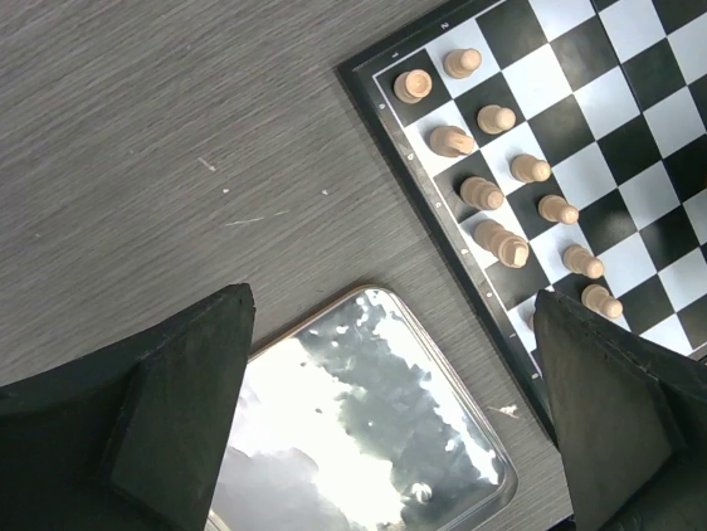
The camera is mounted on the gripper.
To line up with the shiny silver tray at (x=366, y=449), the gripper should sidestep left.
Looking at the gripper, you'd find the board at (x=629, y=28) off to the right in this shot.
